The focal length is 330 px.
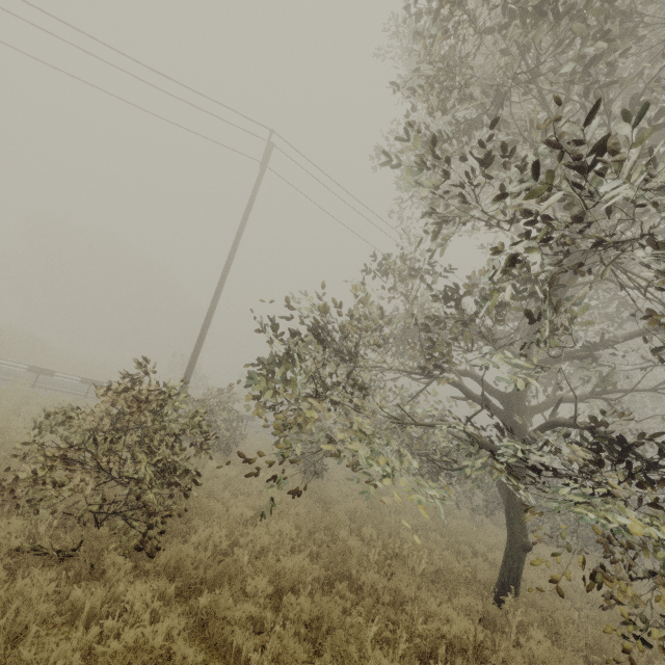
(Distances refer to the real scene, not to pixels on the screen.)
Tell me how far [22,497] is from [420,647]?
648cm

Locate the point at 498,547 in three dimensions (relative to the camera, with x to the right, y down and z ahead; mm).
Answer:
(5222, 6761, 10477)

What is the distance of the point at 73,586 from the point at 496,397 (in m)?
8.78

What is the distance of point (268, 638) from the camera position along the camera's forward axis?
4367 millimetres

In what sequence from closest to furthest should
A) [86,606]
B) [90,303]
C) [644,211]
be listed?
[86,606] < [644,211] < [90,303]

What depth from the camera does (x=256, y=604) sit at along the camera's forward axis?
5023 millimetres

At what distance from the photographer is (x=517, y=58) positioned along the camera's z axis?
13.2 feet

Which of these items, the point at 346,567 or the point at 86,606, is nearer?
the point at 86,606

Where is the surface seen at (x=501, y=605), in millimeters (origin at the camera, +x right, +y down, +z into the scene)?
(3491, 5640, 6875)

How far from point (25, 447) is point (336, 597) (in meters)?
7.83

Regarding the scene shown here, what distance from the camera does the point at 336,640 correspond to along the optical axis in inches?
178

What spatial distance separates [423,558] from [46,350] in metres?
28.6

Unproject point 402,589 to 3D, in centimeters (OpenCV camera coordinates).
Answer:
(122, 448, 579)

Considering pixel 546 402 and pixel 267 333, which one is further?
pixel 546 402

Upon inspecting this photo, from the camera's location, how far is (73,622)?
3.99m

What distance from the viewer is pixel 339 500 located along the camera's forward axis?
36.3ft

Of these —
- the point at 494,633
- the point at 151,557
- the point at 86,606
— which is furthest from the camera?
the point at 494,633

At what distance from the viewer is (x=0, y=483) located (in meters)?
4.77

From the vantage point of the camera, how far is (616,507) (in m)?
3.83

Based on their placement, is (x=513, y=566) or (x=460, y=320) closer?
(x=460, y=320)

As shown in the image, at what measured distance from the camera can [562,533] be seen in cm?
417
